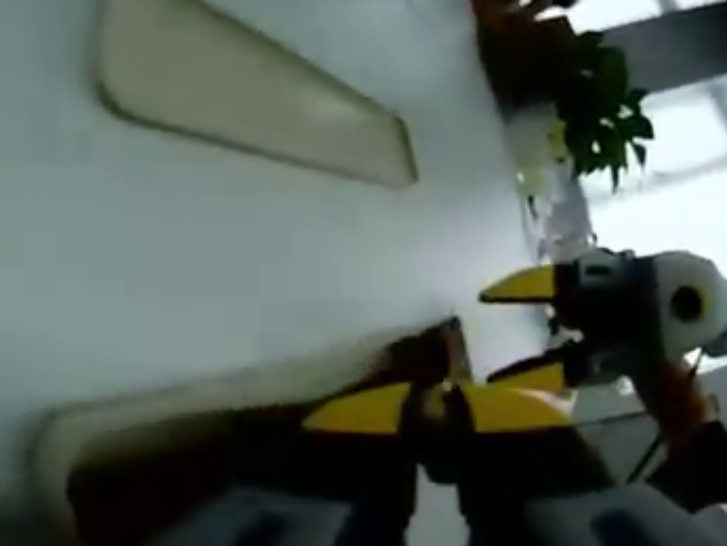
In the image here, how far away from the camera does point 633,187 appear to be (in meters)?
2.17

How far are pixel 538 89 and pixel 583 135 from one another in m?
0.14

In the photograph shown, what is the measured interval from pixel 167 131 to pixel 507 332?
1.456 feet

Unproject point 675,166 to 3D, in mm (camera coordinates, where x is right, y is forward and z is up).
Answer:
(1807, 2041, 559)

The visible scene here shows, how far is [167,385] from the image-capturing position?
11.0cm

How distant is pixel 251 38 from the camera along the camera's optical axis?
0.17 meters

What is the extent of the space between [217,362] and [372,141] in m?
0.18

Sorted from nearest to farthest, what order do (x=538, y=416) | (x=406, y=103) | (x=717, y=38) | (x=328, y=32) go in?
(x=538, y=416)
(x=328, y=32)
(x=406, y=103)
(x=717, y=38)

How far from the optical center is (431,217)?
0.34 meters

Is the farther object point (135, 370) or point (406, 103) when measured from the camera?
point (406, 103)

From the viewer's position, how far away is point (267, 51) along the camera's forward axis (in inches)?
7.07

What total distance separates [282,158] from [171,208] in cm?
6.8

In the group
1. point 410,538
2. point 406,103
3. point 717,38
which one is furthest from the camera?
point 717,38

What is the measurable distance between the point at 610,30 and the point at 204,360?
10.361ft

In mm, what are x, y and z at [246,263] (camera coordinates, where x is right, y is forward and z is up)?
(-41, 150, 2)

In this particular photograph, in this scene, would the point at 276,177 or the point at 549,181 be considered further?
the point at 549,181

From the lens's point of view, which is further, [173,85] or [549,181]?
[549,181]

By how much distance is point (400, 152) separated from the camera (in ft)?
1.00

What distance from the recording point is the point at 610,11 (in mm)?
2273

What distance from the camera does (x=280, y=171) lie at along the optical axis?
177 millimetres

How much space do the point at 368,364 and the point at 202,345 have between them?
0.323ft

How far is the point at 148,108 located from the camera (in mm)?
118

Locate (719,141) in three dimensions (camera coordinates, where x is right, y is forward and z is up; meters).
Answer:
(2.096, 1.892, 0.698)
